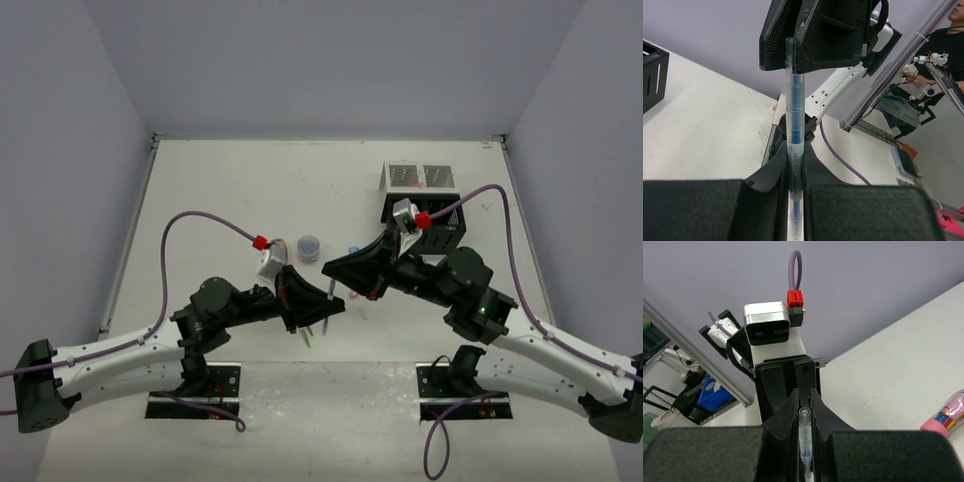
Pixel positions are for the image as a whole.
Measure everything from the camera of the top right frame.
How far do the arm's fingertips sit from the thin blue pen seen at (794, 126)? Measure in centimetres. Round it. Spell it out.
Five centimetres.
